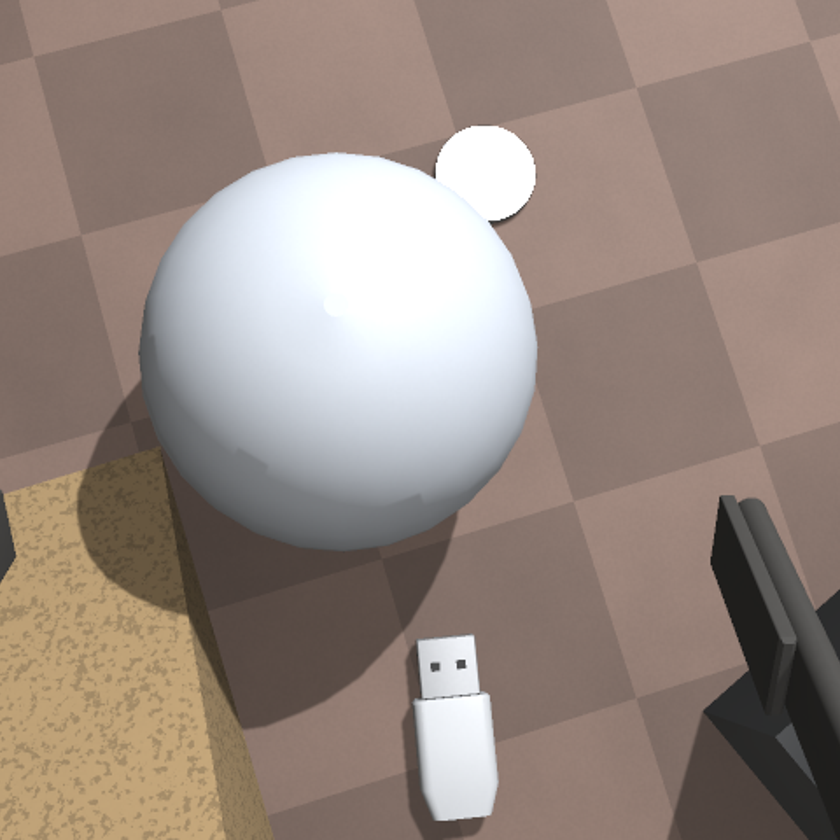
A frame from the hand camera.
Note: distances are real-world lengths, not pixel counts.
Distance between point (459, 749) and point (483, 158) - 0.127 metres
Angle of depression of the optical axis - 81 degrees
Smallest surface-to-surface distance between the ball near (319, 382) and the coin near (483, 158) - 0.022 metres
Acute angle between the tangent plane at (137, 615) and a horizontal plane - 36 degrees
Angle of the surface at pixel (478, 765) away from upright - 89 degrees
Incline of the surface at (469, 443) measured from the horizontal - 53 degrees
